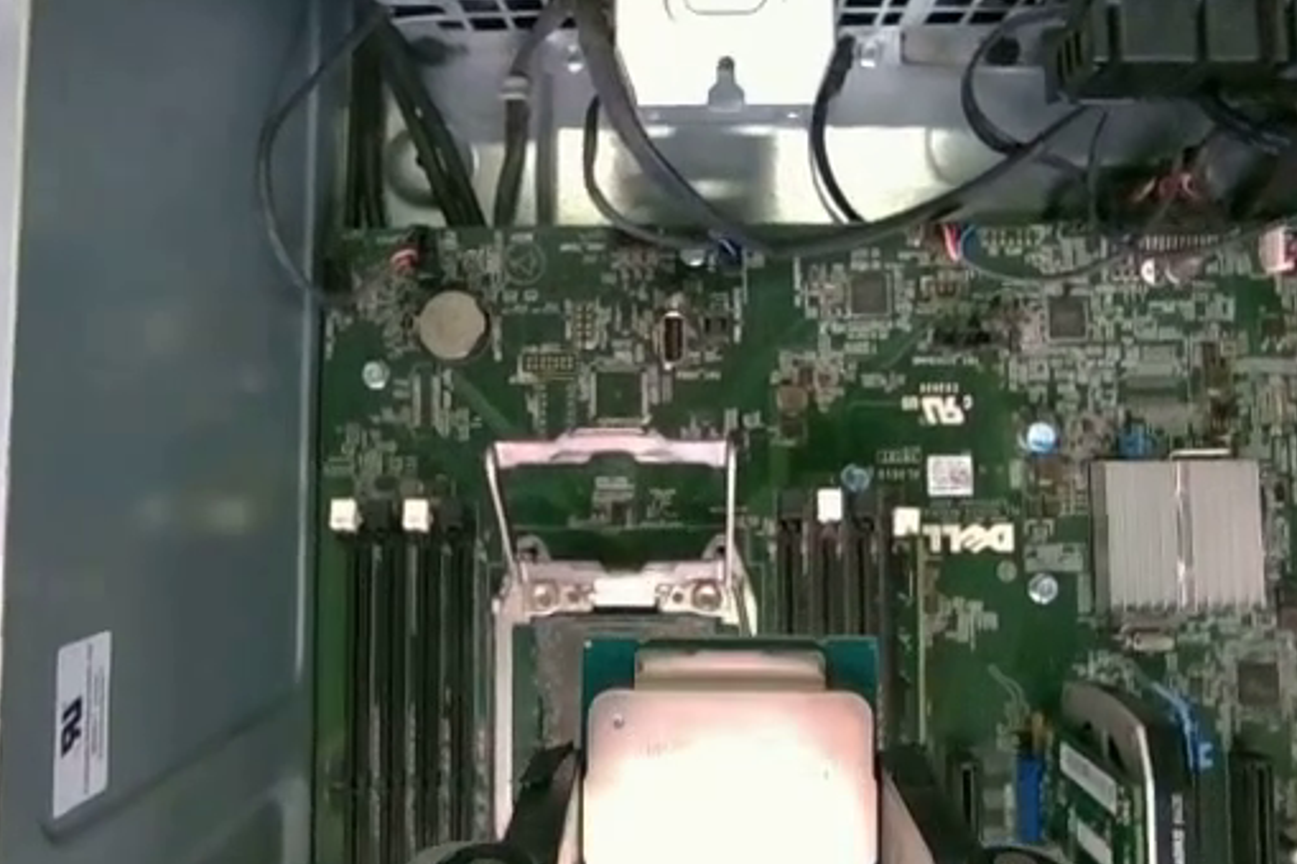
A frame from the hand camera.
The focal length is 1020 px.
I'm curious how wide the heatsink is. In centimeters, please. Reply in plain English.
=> Maybe 4.6 cm.
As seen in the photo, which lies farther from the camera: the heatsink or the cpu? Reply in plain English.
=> The heatsink is more distant.
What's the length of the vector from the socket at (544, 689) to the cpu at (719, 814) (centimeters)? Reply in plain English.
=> approx 15.3 cm
